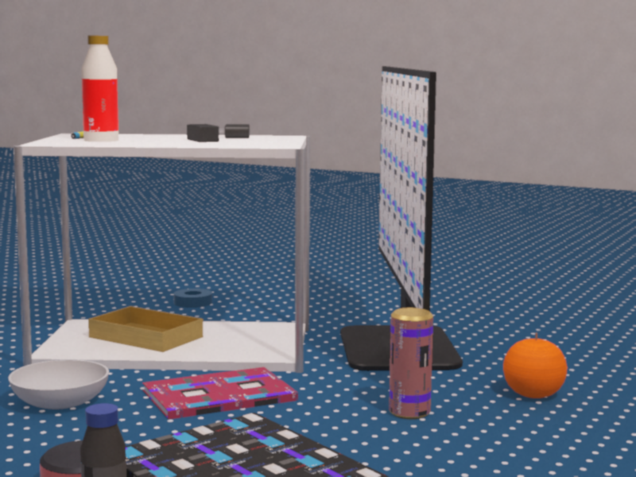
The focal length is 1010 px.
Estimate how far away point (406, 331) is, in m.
1.261
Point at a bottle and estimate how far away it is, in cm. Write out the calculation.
Location: (102, 444)
Edges: (83, 440), (123, 440)
Size in the image = 123 - 83 = 40 px
Physical size ≈ 3.7 cm
Depth = focal length × physical size / size in the image = 1010 × 3.7 / 40 = 93.4 cm
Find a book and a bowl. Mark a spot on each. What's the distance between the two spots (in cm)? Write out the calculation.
Book: at (219, 392), depth ≈ 134.8 cm
Bowl: at (59, 379), depth ≈ 138.3 cm
Difference in the image plane ≈ 22.2 cm
Depth difference = 138.3 - 134.8 = 3.5 cm
Straight-line distance = √(difference in the image plane² + depth difference²) = √(22.2² + 3.5²) = 22.5 cm
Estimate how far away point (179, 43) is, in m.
4.292
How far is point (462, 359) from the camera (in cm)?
150.7
